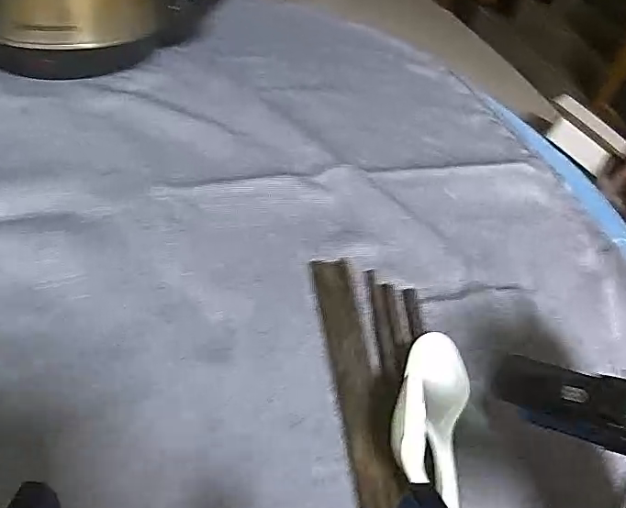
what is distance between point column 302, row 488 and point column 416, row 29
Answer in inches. 101.1 in
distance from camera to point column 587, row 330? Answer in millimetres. 352 mm
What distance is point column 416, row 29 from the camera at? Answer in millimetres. 2460 mm
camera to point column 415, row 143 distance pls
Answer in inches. 17.3 in
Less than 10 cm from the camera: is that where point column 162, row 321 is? no
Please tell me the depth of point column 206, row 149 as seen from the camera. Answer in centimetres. 35.5 cm
